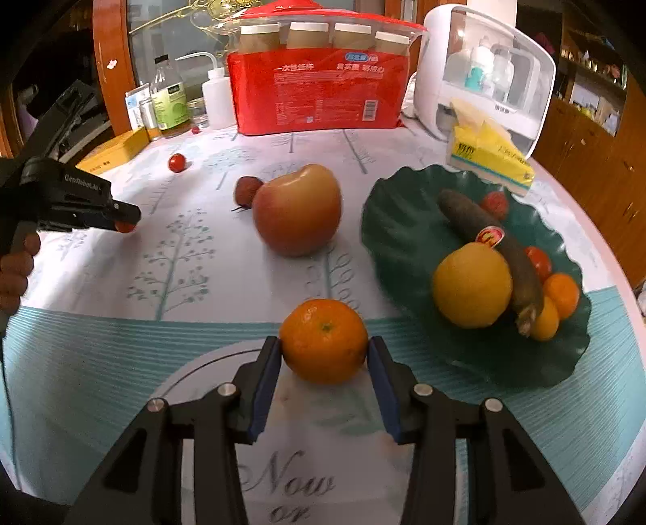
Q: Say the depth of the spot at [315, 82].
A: Approx. 10.9 inches
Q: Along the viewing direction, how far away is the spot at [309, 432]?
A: Approx. 4.5 inches
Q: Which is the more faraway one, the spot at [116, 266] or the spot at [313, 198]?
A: The spot at [116, 266]
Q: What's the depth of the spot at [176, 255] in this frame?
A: Approx. 7.4 inches
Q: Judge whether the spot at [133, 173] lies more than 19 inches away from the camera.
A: No
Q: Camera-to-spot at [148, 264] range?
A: Approx. 7.2 inches
